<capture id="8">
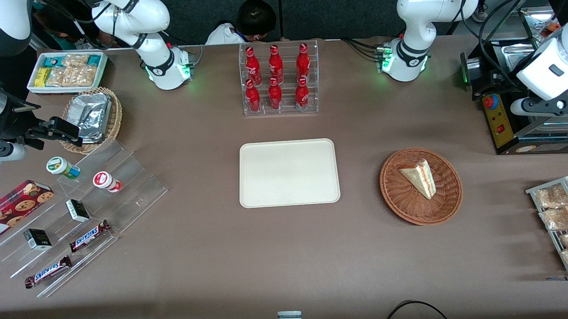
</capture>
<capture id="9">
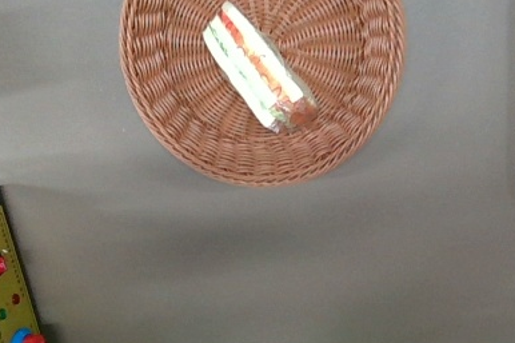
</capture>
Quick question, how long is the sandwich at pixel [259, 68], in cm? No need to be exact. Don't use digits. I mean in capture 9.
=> Fourteen centimetres.
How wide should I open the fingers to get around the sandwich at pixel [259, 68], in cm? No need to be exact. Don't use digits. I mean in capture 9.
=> Five centimetres.
